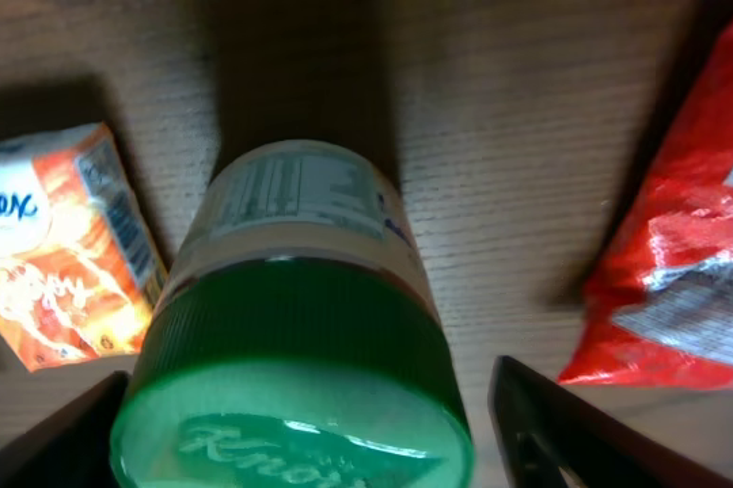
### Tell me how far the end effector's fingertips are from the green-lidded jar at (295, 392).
Close to 3.3 centimetres.

